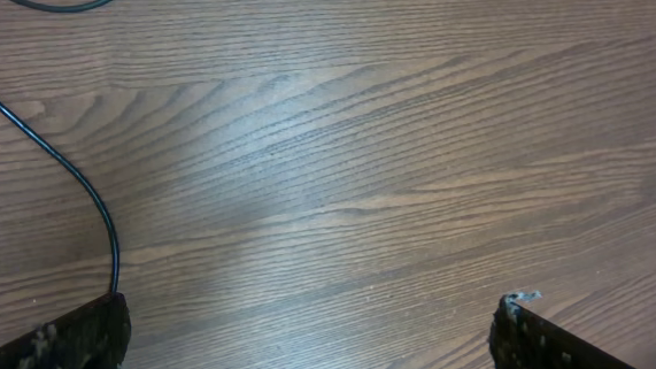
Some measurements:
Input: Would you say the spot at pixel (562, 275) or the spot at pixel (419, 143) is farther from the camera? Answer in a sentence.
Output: The farther one is the spot at pixel (562, 275).
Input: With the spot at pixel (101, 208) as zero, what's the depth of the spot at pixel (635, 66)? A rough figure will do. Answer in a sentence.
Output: I'd say 17 cm.
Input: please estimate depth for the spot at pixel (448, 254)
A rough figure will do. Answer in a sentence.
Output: It's roughly 38 cm from the lens.
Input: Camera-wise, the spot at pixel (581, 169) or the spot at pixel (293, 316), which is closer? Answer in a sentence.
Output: I'd say the spot at pixel (293, 316).
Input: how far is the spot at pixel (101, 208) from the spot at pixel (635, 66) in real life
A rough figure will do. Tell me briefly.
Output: approx 59 cm
